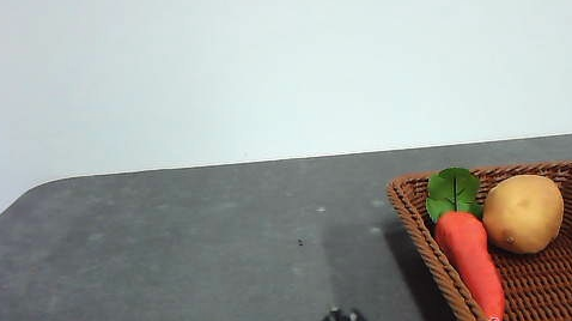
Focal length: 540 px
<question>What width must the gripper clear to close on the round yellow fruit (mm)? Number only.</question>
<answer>64</answer>
